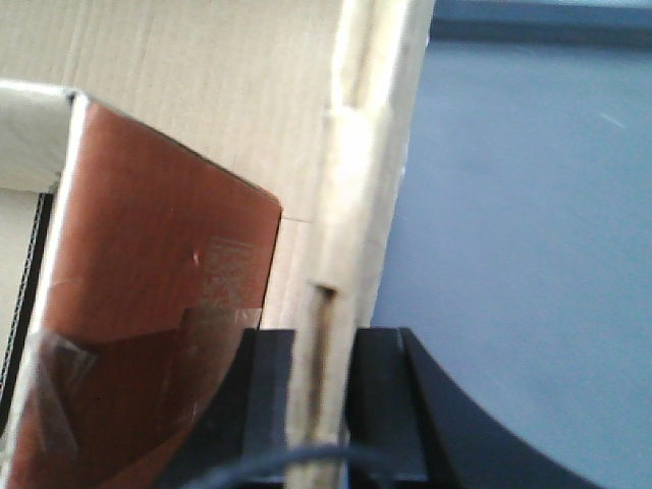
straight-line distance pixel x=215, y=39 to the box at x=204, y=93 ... 1.2 in
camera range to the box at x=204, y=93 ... 10.5 in
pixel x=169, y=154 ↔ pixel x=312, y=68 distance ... 5.5 in
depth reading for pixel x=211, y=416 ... 3.2 in
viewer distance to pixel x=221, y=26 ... 10.6 in
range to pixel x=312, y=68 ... 10.2 in
